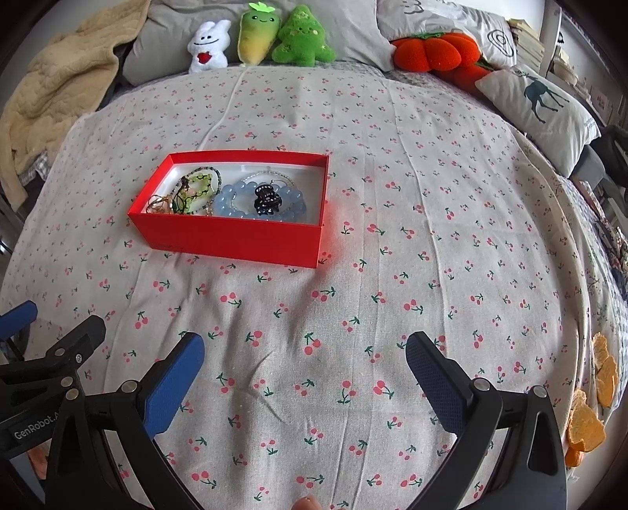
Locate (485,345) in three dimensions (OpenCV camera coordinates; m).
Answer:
(0.165, 0.074, 0.171)

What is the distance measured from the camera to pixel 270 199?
19.2cm

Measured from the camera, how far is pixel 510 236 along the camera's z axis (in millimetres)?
231

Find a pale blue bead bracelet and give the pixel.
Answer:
[232,204]

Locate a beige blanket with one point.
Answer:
[51, 98]

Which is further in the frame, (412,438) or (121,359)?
(121,359)

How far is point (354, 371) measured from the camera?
0.538 ft

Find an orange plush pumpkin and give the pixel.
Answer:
(431, 51)

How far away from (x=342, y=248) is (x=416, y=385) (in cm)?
13.5

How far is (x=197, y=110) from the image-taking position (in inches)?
13.60

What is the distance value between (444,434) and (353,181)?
27.3 cm

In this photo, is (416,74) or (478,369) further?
(416,74)

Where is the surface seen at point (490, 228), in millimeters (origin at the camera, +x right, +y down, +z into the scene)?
(229, -46, 238)

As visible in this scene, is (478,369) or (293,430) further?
(478,369)

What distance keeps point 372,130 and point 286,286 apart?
0.970ft

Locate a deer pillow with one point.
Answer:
(538, 102)

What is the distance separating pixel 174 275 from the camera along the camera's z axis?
0.205 m

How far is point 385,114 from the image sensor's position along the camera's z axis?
345 mm

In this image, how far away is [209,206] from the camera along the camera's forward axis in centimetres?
20.0

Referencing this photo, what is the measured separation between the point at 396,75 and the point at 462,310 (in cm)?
73.5

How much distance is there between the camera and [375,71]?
0.528m

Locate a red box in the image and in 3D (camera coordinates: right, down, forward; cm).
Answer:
[235, 237], at (-5.8, -2.3, 18.6)

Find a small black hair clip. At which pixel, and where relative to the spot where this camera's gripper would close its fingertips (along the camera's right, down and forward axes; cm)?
(267,200), offset (-3.4, -9.0, 6.2)
